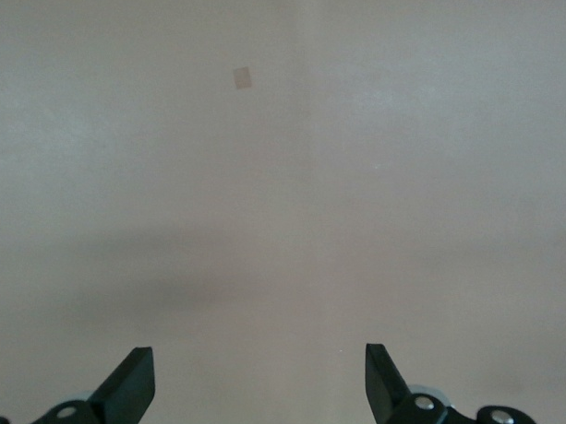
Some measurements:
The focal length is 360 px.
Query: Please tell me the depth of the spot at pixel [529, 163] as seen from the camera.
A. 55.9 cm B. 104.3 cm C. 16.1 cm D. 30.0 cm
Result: A.
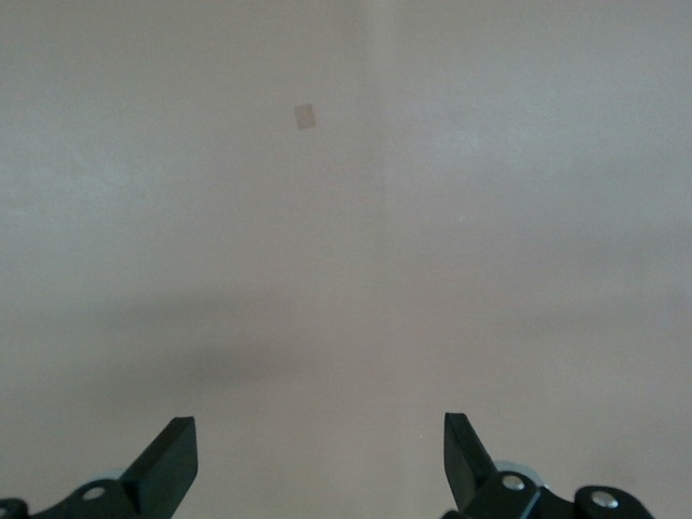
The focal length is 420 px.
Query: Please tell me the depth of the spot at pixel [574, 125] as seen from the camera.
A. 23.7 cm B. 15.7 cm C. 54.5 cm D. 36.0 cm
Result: C.
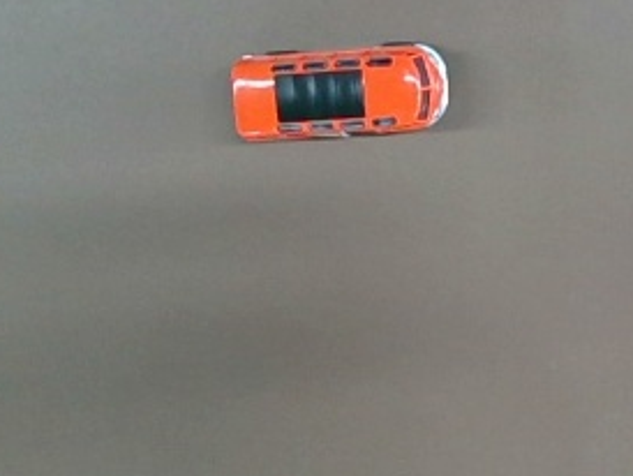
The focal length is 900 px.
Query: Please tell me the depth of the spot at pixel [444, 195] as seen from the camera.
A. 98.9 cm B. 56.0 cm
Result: B.
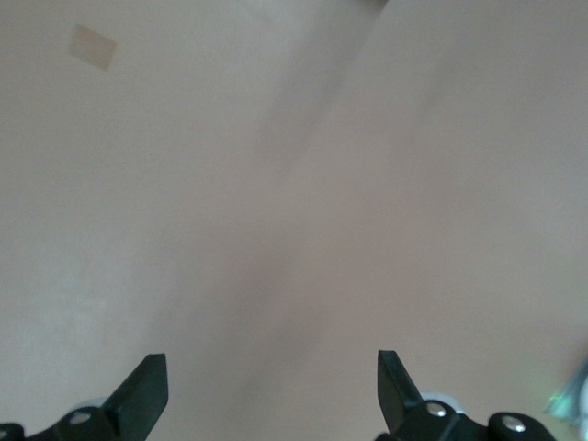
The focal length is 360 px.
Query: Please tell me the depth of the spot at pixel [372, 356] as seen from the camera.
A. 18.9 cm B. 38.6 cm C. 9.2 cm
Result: B.
